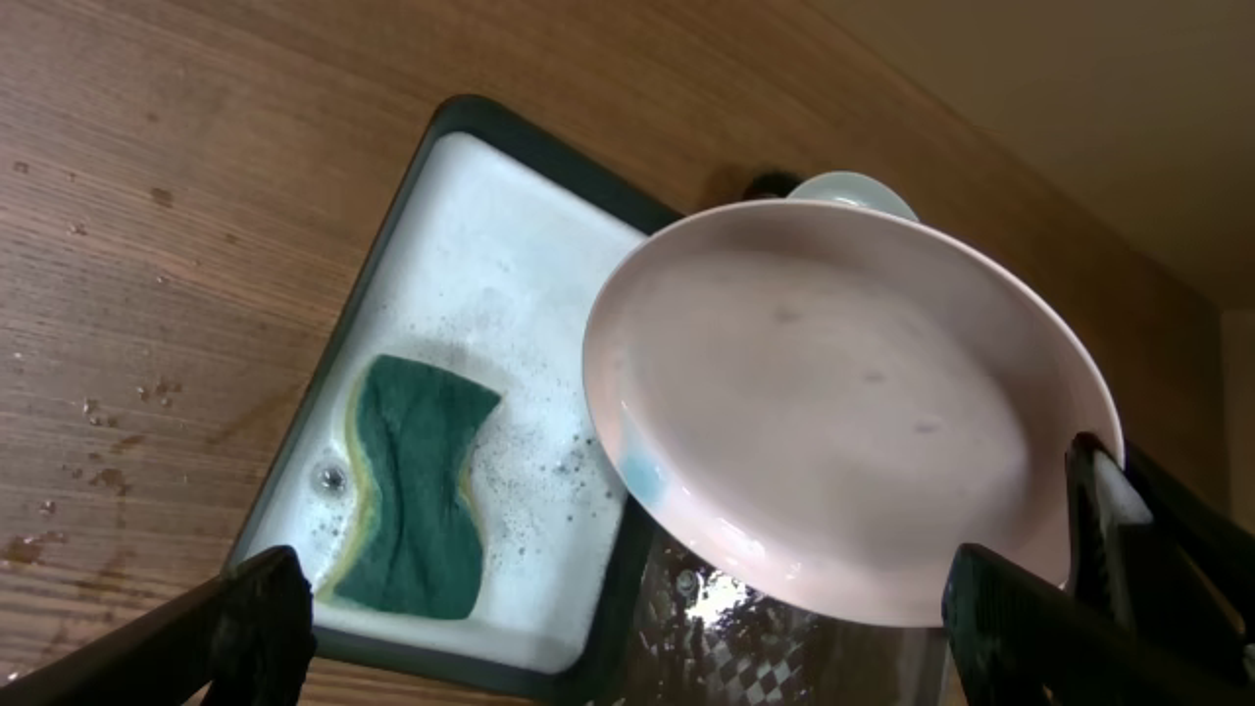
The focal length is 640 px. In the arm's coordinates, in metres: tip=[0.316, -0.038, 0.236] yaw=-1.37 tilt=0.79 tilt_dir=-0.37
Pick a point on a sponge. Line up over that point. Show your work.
Sponge: at (418, 481)
Where the gripper would land: (389, 505)
Gap right in the picture ≈ 0.011 m
Gap up in the picture ≈ 0.011 m
Picture right, in the arm's axes = (cos(yaw), sin(yaw)) = (cos(-1.37), sin(-1.37)) = (0.199, -0.980)
Picture up, in the arm's axes = (-sin(yaw), cos(yaw)) = (0.980, 0.199)
Move = gap right · picture right + gap up · picture up = 0.011 · (0.199, -0.980) + 0.011 · (0.980, 0.199) = (0.013, -0.009) m
New position = tip + move = (0.316, -0.038) + (0.013, -0.009) = (0.329, -0.047) m
Distance to move = √(0.013² + (-0.009)²) = 0.016 m
Lined up to begin with (within 0.02 m)? 0.016 < 0.02, so yes
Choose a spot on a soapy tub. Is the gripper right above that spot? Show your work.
Soapy tub: at (491, 234)
Where the gripper would land: (389, 505)
Gap right in the picture ≈ 0.045 m
Gap up in the picture ≈ 0.145 m
Picture right, in the arm's axes = (cos(yaw), sin(yaw)) = (cos(-1.37), sin(-1.37)) = (0.199, -0.980)
Picture up, in the arm's axes = (-sin(yaw), cos(yaw)) = (0.980, 0.199)
Move = gap right · picture right + gap up · picture up = 0.045 · (0.199, -0.980) + 0.145 · (0.980, 0.199) = (0.151, -0.015) m
New position = tip + move = (0.316, -0.038) + (0.151, -0.015) = (0.467, -0.053) m
Distance to move = √(0.151² + (-0.015)²) = 0.152 m
Lined up (within 0.02 m)? 0.152 ≥ 0.02, so no
